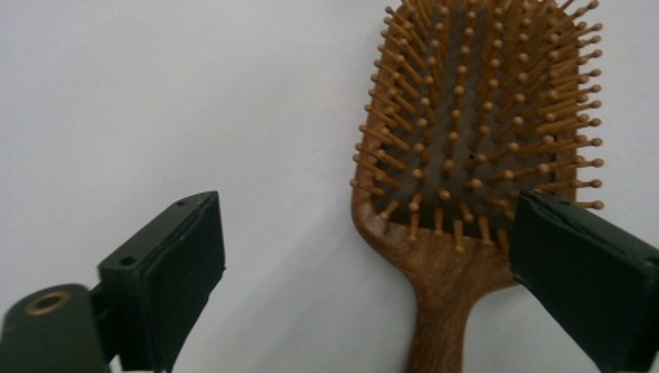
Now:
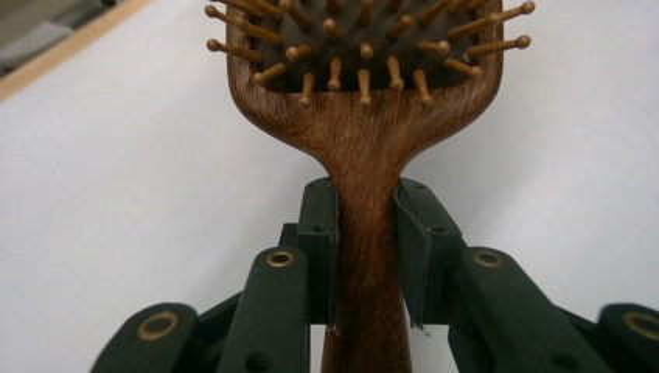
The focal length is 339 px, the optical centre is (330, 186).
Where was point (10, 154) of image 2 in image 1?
[15, 60]
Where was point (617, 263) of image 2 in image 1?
out of view
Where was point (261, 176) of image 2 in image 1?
[342, 117]
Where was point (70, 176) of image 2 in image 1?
[99, 96]
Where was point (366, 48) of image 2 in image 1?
moved
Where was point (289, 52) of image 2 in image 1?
moved
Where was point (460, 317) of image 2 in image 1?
on the gripper
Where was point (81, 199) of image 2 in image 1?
[118, 127]
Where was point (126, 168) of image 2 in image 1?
[169, 92]
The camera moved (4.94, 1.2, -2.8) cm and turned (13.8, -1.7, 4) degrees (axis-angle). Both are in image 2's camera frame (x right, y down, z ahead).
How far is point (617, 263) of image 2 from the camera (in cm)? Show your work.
In image 1: out of view, so can't triangulate
Estimated depth ≈ 13.7 cm
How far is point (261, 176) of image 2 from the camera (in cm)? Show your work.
In image 1: (342, 117)
Lens distortion: small
Without the rotation = (342, 117) rotated by (-13.8, 1.7, -4) degrees = (350, 198)
Shift in x = 350 − 261 = 89 px
Pixels from centre = 350 − 330 = 20 px
Depth = (focal length × move right − pixels from centre × move ahead) / shift = (339 × 4.94 − 20 × (-2.8)) / 89 = (1674.66 − (-56)) / 89 = 1730.66 / 89 = 19.4 cm
